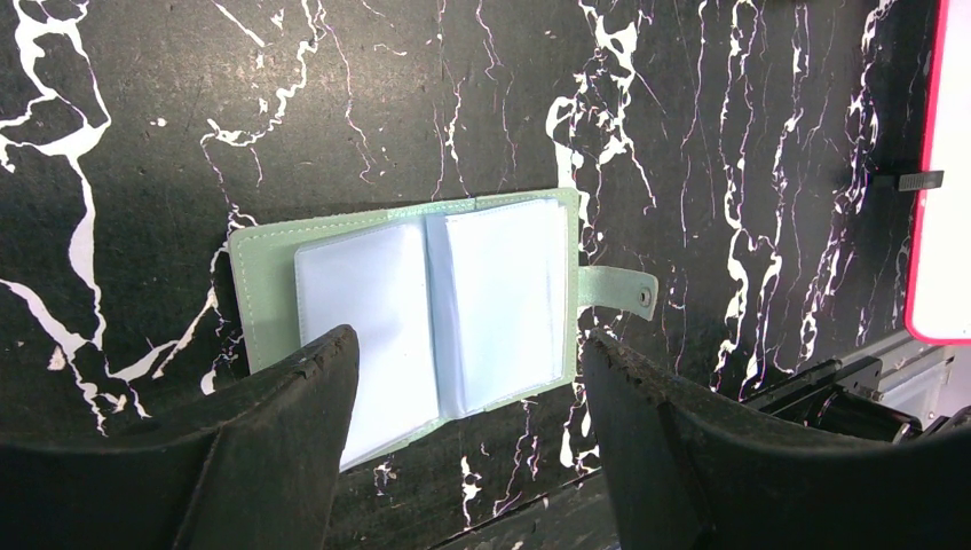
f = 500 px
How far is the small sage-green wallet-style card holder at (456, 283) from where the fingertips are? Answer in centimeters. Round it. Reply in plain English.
Distance from the fingertips to the small sage-green wallet-style card holder at (456, 283): 6 centimetres.
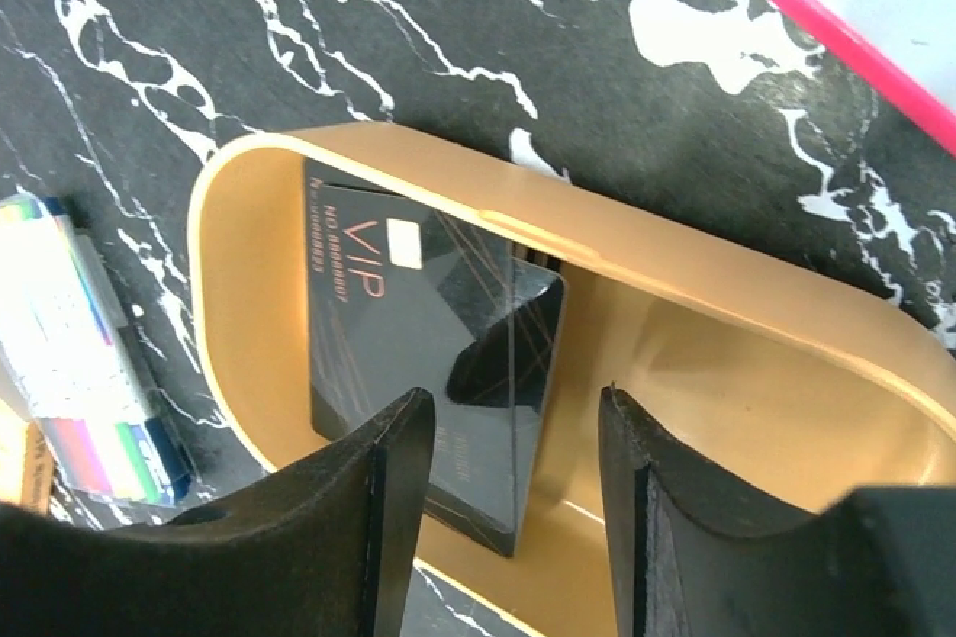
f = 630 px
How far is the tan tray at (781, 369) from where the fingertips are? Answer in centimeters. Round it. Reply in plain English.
Distance from the fingertips to the tan tray at (781, 369): 6 centimetres.
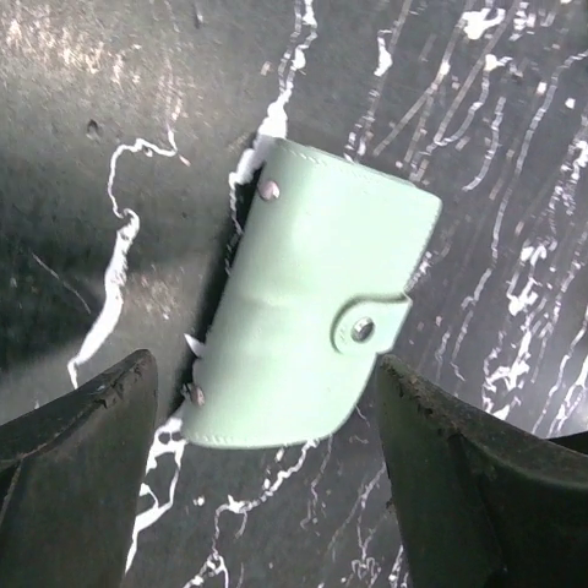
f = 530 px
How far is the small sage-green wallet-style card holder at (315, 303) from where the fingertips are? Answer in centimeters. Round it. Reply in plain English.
Distance from the fingertips to the small sage-green wallet-style card holder at (315, 303): 4 centimetres.
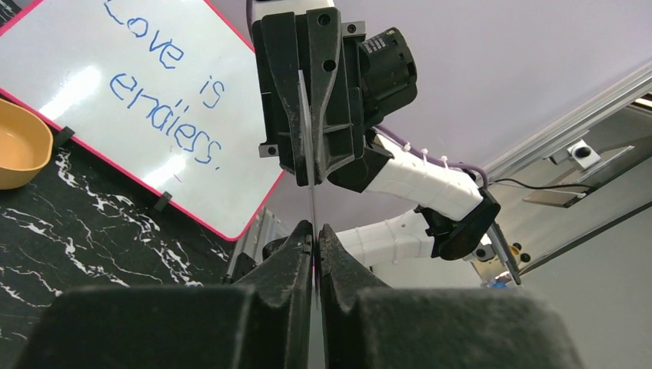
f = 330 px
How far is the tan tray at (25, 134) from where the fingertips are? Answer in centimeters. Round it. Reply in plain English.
Distance from the fingertips to the tan tray at (25, 134): 44 centimetres.
